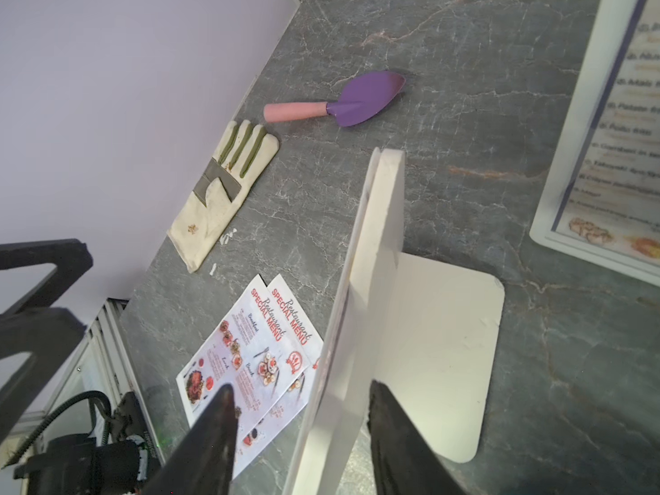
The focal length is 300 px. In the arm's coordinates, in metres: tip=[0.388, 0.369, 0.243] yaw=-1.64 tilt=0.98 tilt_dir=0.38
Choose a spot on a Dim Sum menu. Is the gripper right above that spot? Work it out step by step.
Dim Sum menu: at (646, 197)
Spot straight below the gripper: (437, 377)
Gap right in the picture ≈ 0.141 m
Gap up in the picture ≈ 0.094 m
Picture right, in the arm's axes = (cos(yaw), sin(yaw)) = (cos(-1.64), sin(-1.64)) = (-0.069, -0.998)
Picture up, in the arm's axes = (-sin(yaw), cos(yaw)) = (0.998, -0.069)
Move = gap right × picture right + gap up × picture up = 0.141 × (-0.069, -0.998) + 0.094 × (0.998, -0.069) = (0.084, -0.147) m
Goal = tip + move = (0.388, 0.369) + (0.084, -0.147) = (0.472, 0.222) m
Length of the move = √(0.084² + (-0.147)²) = 0.169 m
Lined up (within 0.02 m)? 0.169 ≥ 0.02, so no
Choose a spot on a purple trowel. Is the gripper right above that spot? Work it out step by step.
Purple trowel: at (368, 92)
Spot straight below the gripper: (437, 377)
Gap right in the picture ≈ -0.034 m
Gap up in the picture ≈ 0.315 m
Picture right, in the arm's axes = (cos(yaw), sin(yaw)) = (cos(-1.64), sin(-1.64)) = (-0.069, -0.998)
Picture up, in the arm's axes = (-sin(yaw), cos(yaw)) = (0.998, -0.069)
Move = gap right × picture right + gap up × picture up = -0.034 × (-0.069, -0.998) + 0.315 × (0.998, -0.069) = (0.317, 0.012) m
Goal = tip + move = (0.388, 0.369) + (0.317, 0.012) = (0.705, 0.381) m
Length of the move = √(0.317² + 0.012²) = 0.317 m
Lined up (within 0.02 m)? 0.317 ≥ 0.02, so no
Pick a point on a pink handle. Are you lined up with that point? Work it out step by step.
Pink handle: at (299, 109)
Spot straight below the gripper: (437, 377)
Gap right in the picture ≈ -0.133 m
Gap up in the picture ≈ 0.329 m
Picture right, in the arm's axes = (cos(yaw), sin(yaw)) = (cos(-1.64), sin(-1.64)) = (-0.069, -0.998)
Picture up, in the arm's axes = (-sin(yaw), cos(yaw)) = (0.998, -0.069)
Move = gap right × picture right + gap up × picture up = -0.133 × (-0.069, -0.998) + 0.329 × (0.998, -0.069) = (0.338, 0.110) m
Goal = tip + move = (0.388, 0.369) + (0.338, 0.110) = (0.726, 0.479) m
Length of the move = √(0.338² + 0.110²) = 0.355 m
Lined up (within 0.02 m)? 0.355 ≥ 0.02, so no
